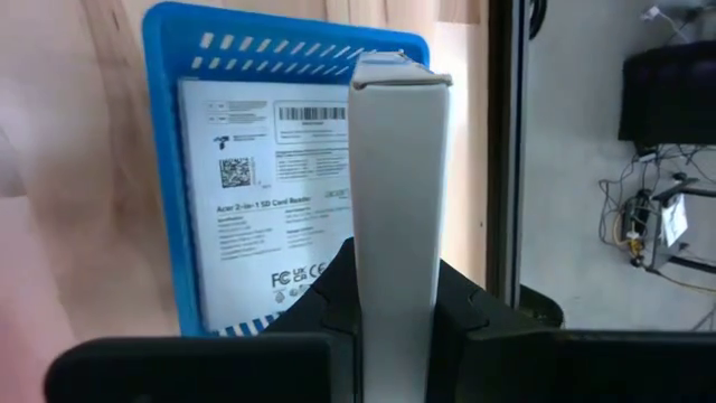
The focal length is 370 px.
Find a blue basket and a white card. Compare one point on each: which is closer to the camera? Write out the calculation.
Blue basket: pixel (207, 44), depth ~ 12.9 cm
White card: pixel (264, 132), depth ~ 17.0 cm
Comparison: 12.9 < 17.0
Answer: blue basket
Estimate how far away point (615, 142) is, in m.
2.079
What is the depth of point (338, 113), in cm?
19.0
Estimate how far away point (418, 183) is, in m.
0.060
